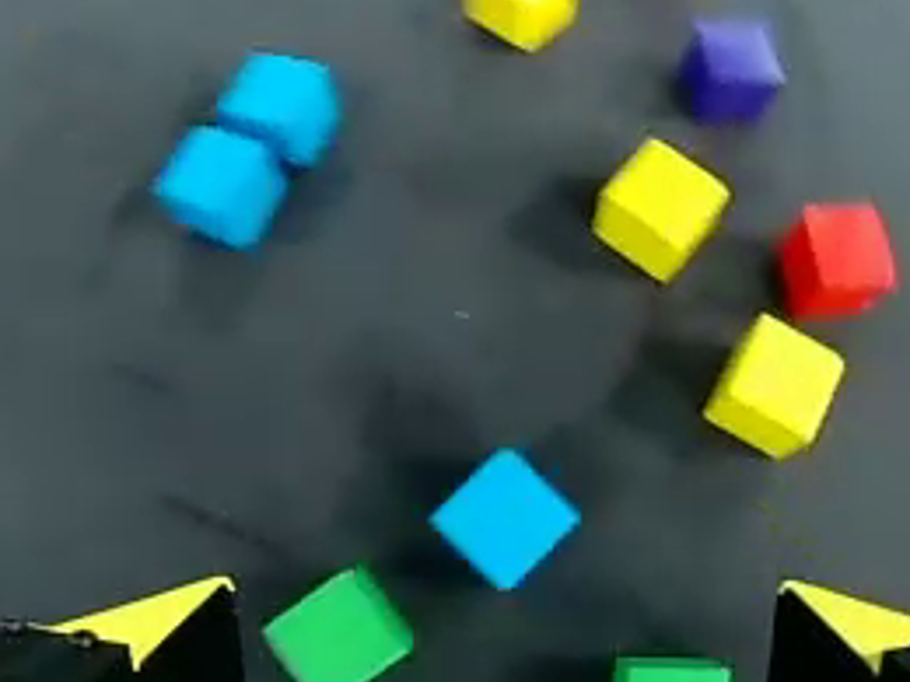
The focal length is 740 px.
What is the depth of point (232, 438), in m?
0.24
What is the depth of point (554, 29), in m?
0.30
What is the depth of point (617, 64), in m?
0.29
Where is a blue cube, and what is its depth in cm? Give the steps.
Pixel: (505, 512)
Endpoints: (467, 559), (546, 480)
Apparent span = √((546 − 467)² + (559 − 480)²) = 112 px
Actual span ≈ 3.1 cm
Distance from the camera = focal length × actual span ÷ apparent span = 740 × 3.1 ÷ 112 = 20.5 cm
